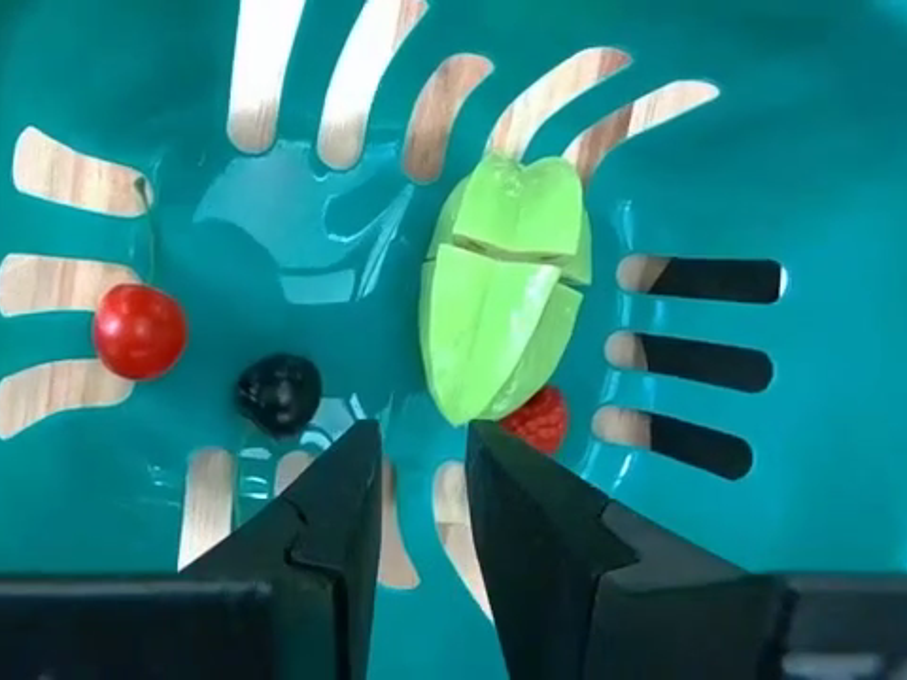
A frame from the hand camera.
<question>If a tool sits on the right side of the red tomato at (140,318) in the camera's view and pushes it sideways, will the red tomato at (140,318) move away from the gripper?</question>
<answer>yes</answer>
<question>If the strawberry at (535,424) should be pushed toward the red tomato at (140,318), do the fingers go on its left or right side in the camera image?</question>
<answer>right</answer>
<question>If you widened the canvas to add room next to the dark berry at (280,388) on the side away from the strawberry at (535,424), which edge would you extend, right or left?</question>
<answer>left</answer>
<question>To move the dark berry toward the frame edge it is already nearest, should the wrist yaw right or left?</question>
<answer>right</answer>
